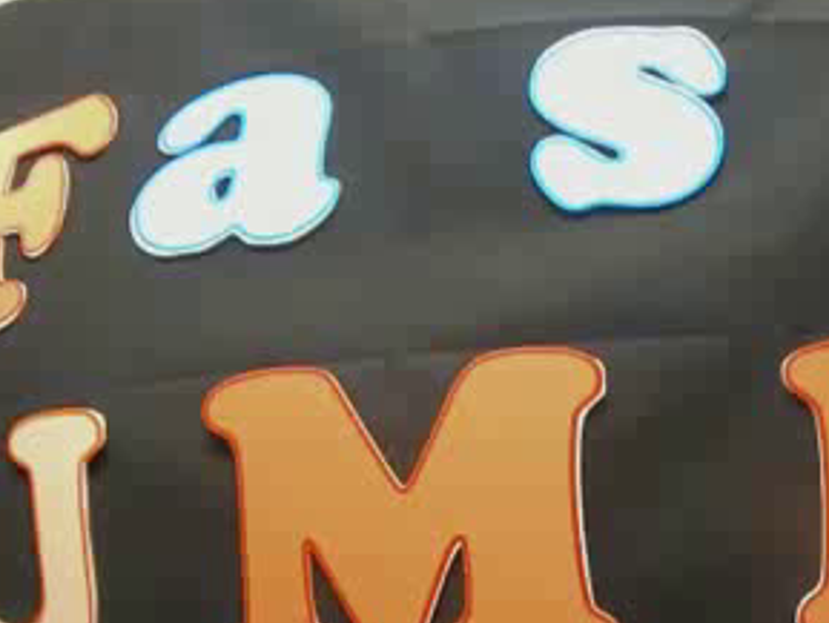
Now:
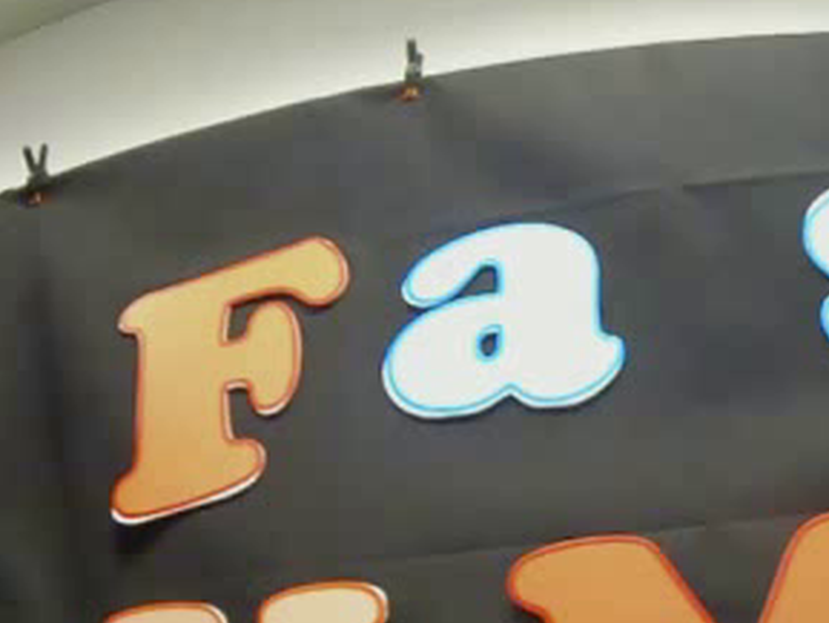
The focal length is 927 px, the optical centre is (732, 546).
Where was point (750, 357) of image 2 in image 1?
[461, 200]
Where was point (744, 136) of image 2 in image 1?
out of view
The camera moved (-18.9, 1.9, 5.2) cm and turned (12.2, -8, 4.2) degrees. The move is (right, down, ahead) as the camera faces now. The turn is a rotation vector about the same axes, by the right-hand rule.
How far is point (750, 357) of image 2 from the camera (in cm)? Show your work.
Same point in image 1: (461, 200)
Lens distortion: too large to triangulate
Depth by eye: about 86.6 cm
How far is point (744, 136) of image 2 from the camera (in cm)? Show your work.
Same point in image 1: out of view, so can't triangulate
Depth by eye: about 94.4 cm
